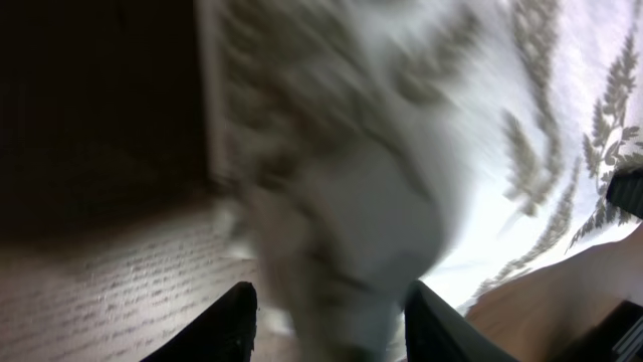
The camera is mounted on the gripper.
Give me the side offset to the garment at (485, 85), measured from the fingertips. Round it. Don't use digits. nine centimetres to the right
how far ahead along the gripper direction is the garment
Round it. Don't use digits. twelve centimetres
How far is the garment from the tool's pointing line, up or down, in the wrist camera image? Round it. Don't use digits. four centimetres up
